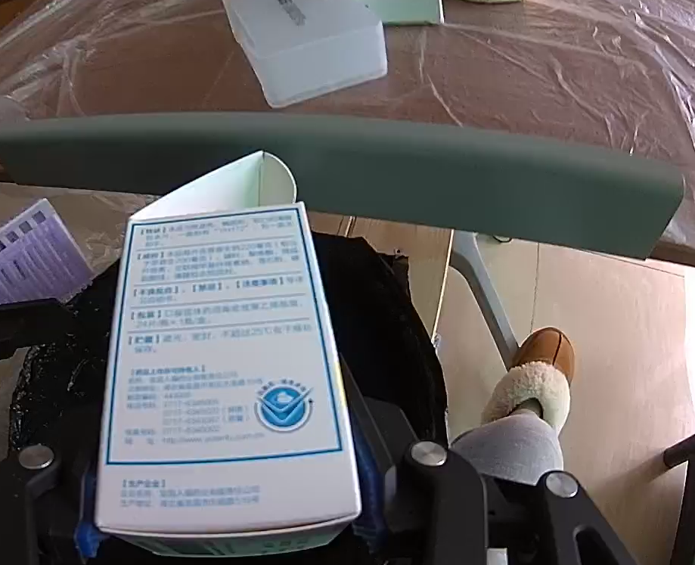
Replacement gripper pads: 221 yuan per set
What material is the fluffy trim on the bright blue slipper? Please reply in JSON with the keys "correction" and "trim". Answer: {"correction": "the slipper is brown, not bright blue", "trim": "cream-coloured fleece or something like it"}
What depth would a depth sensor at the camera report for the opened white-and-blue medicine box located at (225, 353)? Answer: 3.4 in.
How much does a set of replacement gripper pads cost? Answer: 221 yuan
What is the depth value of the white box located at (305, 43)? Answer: 6.3 in.
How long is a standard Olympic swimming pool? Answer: An Olympic swimming pool is 50 metres long.
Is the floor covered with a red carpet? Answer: No, it isn't.
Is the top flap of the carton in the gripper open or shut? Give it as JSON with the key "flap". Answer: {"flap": "open"}
